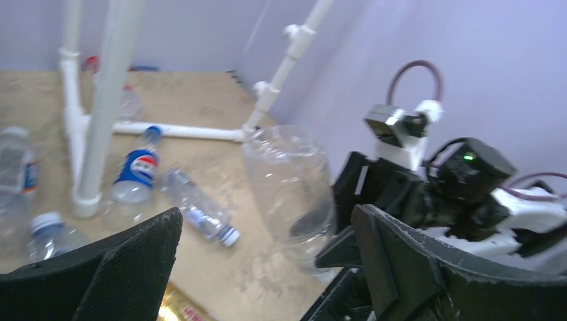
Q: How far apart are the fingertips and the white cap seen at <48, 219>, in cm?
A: 38.6
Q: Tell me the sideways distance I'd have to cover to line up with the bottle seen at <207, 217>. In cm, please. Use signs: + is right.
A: -13.4
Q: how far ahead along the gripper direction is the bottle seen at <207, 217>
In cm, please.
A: 18.8
